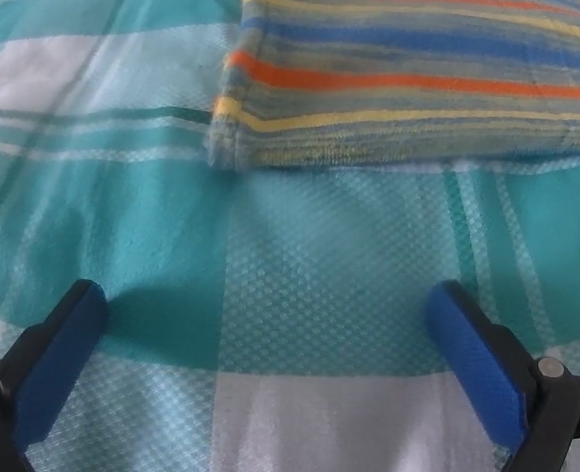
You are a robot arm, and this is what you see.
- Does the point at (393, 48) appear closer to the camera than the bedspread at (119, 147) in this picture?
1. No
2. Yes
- 1.
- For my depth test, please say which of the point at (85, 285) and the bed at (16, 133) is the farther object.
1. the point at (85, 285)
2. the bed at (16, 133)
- 2.
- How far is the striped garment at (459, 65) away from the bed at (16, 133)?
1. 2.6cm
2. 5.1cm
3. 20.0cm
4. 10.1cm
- 3.
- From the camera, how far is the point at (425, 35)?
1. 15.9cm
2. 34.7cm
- 1.
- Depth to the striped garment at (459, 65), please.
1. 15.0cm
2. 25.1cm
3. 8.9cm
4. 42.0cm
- 1.
